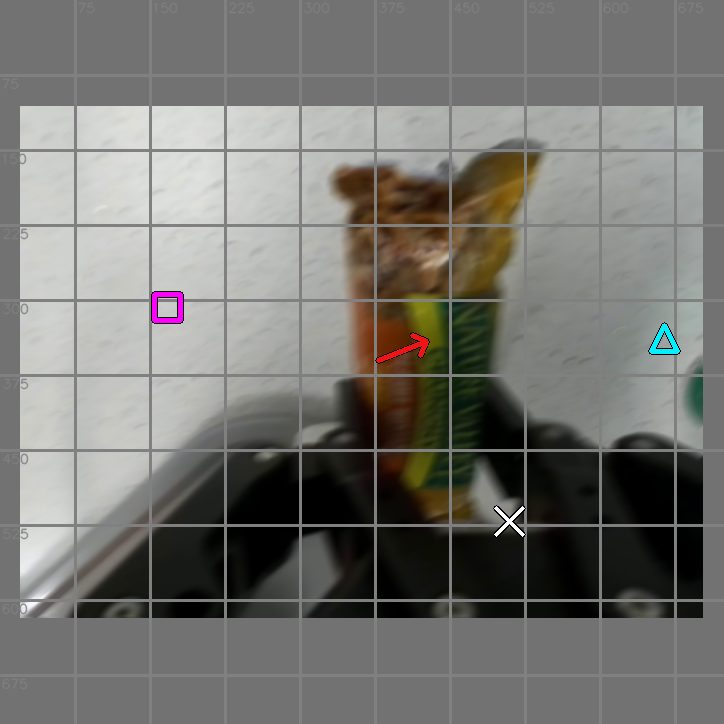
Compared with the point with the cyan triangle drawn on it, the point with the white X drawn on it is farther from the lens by 5.0 centimetres.
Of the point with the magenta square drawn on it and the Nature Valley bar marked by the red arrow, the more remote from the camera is the point with the magenta square drawn on it.
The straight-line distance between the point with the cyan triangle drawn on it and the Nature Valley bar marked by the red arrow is 14.4 centimetres.
